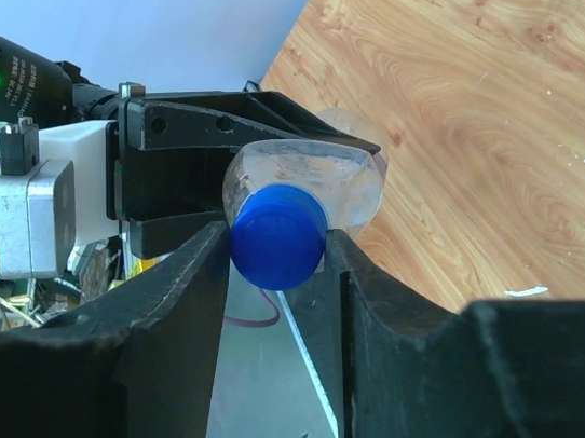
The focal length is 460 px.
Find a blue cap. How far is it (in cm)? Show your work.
Position in the image: (281, 219)
Endpoints: (272, 290), (284, 185)
Span in the image = sqrt((284 - 272)^2 + (290 - 185)^2) = 106 px
Actual span: about 3.3 cm
Distance = focal length * actual span / span in the image = 460 * 3.3 / 106 = 14.3 cm
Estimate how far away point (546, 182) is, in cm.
35.8
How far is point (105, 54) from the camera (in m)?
0.715
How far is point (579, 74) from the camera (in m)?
0.358
